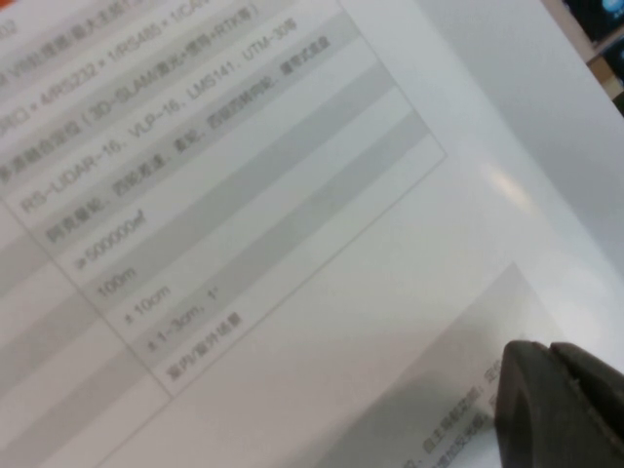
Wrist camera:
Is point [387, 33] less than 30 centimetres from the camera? yep
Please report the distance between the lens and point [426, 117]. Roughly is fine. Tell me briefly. Along the camera's viewing axis, point [426, 117] is 14 centimetres out.
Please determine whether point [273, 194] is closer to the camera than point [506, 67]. yep
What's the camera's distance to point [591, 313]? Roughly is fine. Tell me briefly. The picture puts point [591, 313] at a depth of 15 centimetres.
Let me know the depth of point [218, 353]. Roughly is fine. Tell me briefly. The picture puts point [218, 353] at a depth of 12 centimetres.
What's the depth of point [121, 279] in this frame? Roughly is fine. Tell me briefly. From the lens, point [121, 279] is about 11 centimetres away.
